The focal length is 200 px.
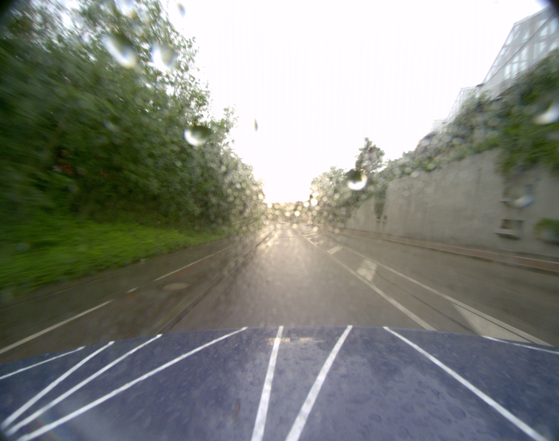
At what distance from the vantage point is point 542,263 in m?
7.22

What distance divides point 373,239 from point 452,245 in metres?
9.68

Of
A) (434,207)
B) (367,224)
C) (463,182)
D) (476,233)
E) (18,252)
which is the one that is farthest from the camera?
(367,224)

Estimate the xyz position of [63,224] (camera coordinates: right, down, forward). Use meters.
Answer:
(-7.79, 0.17, 7.44)

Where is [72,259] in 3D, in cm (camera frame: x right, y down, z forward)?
(-478, 91, 473)

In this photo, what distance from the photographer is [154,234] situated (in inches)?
413

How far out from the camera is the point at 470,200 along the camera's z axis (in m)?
10.7

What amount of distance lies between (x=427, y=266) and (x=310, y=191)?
45655 mm

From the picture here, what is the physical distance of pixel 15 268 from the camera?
3948 millimetres

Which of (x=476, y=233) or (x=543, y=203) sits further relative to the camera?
(x=476, y=233)

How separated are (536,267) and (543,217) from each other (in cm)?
186

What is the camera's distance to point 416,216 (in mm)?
15521

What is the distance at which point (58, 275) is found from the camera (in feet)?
14.1

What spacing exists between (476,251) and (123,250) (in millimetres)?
15039

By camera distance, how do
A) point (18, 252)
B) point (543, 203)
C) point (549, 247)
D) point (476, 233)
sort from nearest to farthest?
point (18, 252), point (549, 247), point (543, 203), point (476, 233)

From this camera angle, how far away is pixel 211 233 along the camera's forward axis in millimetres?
16627

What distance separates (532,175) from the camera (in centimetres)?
777

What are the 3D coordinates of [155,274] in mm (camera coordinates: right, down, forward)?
(-3627, 1569, 5949)

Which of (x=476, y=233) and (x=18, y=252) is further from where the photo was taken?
(x=476, y=233)

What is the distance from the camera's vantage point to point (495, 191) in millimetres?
9425

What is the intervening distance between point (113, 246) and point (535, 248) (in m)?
14.5

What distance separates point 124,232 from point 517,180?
1608 cm

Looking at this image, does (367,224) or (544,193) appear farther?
(367,224)
